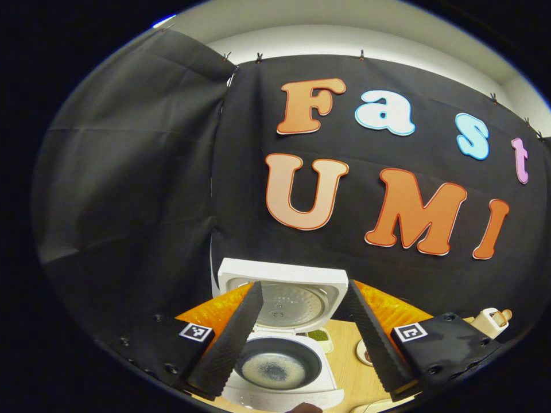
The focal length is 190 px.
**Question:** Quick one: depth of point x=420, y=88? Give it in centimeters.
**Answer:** 41.6 centimeters

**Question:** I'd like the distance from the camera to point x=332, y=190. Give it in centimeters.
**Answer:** 62.7 centimeters

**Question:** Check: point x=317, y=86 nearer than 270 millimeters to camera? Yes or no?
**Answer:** No

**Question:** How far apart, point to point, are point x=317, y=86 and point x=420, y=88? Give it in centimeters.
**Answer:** 46.0 centimeters

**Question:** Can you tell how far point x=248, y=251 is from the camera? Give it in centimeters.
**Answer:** 88.8 centimeters

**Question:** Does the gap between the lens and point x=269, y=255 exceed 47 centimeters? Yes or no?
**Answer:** Yes

